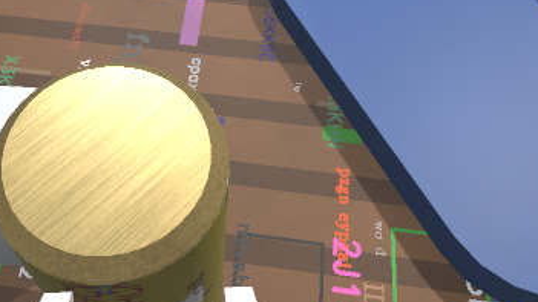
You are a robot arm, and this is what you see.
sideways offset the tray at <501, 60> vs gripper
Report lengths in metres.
0.154 metres right
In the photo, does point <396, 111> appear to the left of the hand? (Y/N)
N
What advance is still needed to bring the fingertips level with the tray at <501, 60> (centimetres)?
About 18.5 centimetres
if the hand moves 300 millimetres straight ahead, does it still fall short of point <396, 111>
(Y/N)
N
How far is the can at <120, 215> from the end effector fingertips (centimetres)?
About 1.8 centimetres
